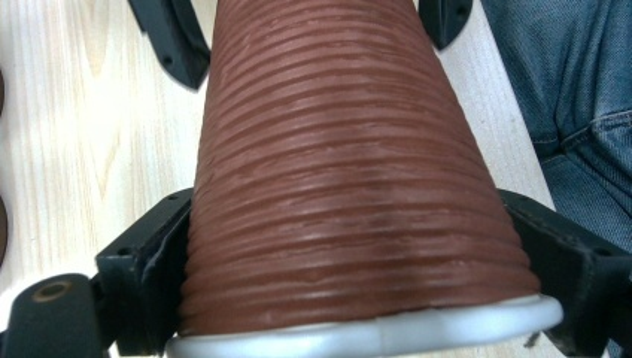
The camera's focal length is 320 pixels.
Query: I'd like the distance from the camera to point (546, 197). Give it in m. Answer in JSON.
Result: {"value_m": 0.166}
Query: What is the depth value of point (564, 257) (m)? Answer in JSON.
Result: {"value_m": 0.062}
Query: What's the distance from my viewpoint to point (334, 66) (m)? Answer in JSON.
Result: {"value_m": 0.063}
